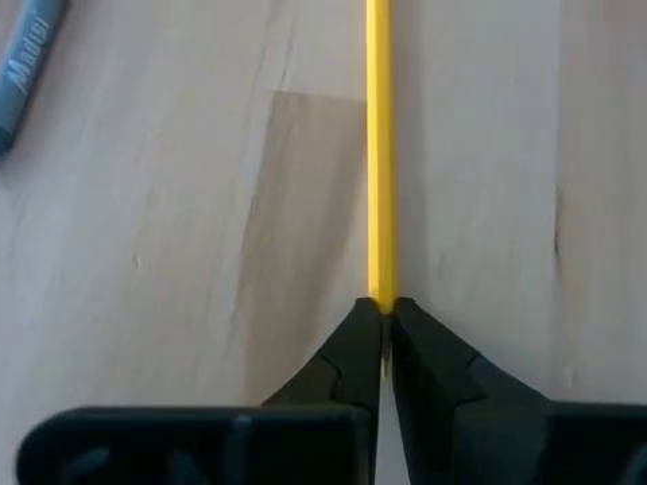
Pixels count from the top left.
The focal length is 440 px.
The distance from the camera to the blue-grey crayon at [14, 82] exceeds that to the spot at [372, 306] by 0.03 m.
The distance from the camera to the spot at [115, 249] exceeds that to the spot at [348, 319] by 0.03 m.
The distance from the blue-grey crayon at [14, 82] to the spot at [348, 319] is 0.12 m.
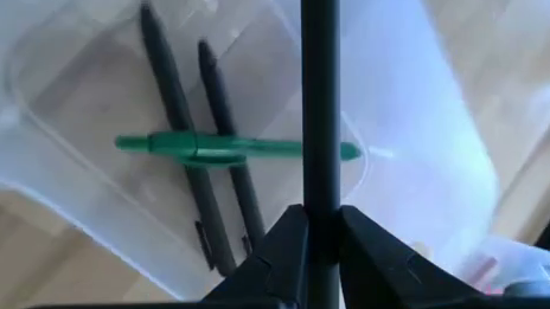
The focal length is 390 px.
The distance from the camera to the spot at [153, 179] exceeds that to the black pen at [319, 84] by 0.09 m.
The distance from the camera to the spot at [130, 44] exceeds that to the spot at [356, 285] by 0.09 m.
The distance from the black pen at [319, 84] to the green pen at [235, 149] is 0.08 m.
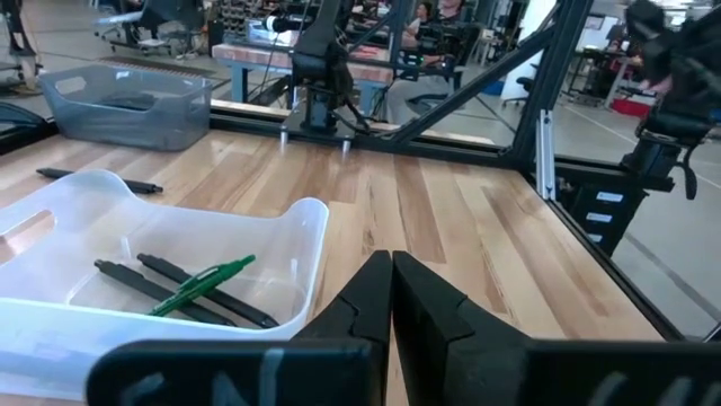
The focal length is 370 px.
The distance from the camera to the spot at [392, 155] exceeds that to the green pen at [203, 281] by 0.38 m.
The distance from the camera to the spot at [643, 221] exceeds that to the spot at [484, 325] by 2.44 m.
The distance from the green pen at [203, 281] to the spot at [392, 155] is 0.44 m.
